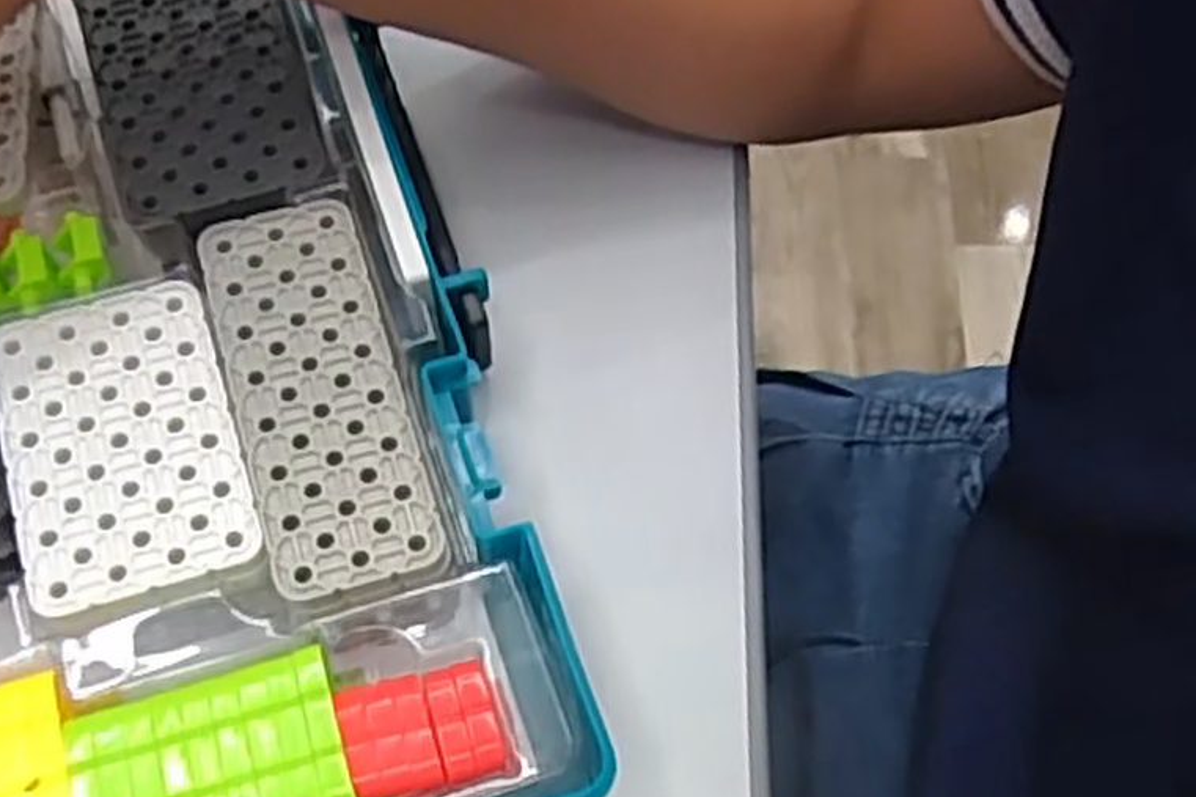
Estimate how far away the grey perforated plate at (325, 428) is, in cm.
27.9
